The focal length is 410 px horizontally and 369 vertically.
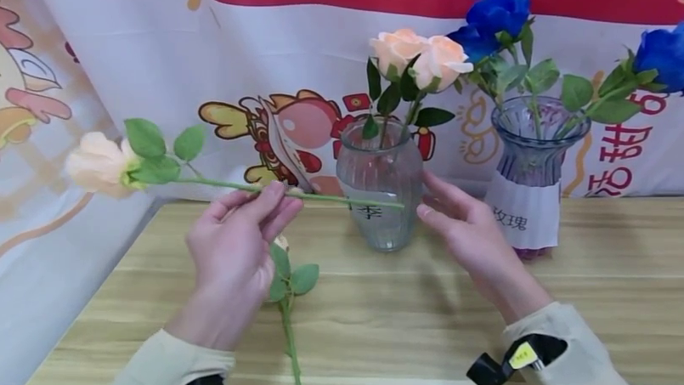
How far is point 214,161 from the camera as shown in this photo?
673mm

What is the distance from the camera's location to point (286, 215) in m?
0.423

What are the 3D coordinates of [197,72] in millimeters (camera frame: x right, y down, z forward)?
(-191, -181, 574)

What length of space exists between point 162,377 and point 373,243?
0.302m

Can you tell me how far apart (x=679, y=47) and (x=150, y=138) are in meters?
0.504

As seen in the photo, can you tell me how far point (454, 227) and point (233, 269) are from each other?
19.8 cm

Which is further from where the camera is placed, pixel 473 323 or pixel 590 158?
pixel 590 158

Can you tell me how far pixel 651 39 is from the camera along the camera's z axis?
0.317 meters

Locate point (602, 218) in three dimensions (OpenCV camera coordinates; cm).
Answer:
(37.8, 4.3, 55.0)

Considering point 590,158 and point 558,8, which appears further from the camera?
point 590,158

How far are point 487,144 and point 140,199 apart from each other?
540 millimetres

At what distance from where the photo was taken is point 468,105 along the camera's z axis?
0.528 meters

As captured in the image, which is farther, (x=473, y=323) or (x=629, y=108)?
(x=473, y=323)

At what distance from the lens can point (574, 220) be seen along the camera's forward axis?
55.7 cm

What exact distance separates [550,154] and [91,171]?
469 mm

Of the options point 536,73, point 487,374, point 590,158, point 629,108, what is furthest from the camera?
point 590,158

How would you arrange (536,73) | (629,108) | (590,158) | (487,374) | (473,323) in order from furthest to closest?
(590,158), (473,323), (536,73), (629,108), (487,374)

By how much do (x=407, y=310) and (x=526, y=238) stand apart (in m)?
0.173

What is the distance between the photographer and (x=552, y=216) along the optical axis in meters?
0.461

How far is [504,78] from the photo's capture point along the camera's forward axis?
1.342 feet

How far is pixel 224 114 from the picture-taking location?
62.1 centimetres

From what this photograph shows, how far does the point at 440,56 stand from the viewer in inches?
13.82

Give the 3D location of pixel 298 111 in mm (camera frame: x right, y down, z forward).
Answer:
(-58, -124, 570)
